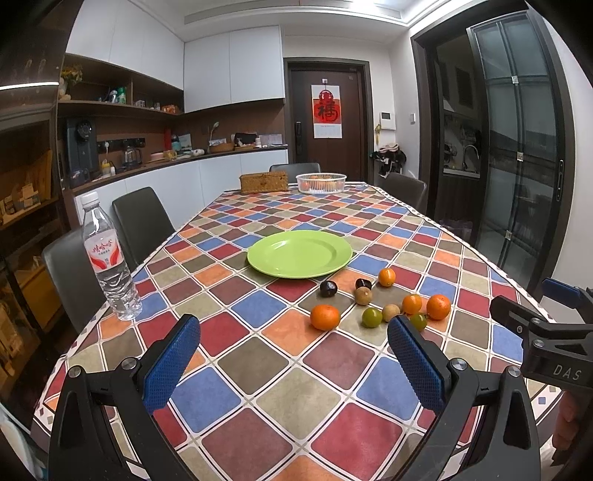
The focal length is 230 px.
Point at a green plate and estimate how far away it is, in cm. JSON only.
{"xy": [293, 254], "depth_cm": 49.4}
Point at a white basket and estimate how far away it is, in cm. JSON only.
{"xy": [310, 182], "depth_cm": 105.6}
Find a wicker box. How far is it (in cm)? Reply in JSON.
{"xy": [262, 182], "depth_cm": 115.0}
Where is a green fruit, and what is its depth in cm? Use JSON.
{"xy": [371, 316], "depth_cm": 28.7}
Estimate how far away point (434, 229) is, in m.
0.607
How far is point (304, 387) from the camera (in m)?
0.217
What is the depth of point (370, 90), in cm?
198.4
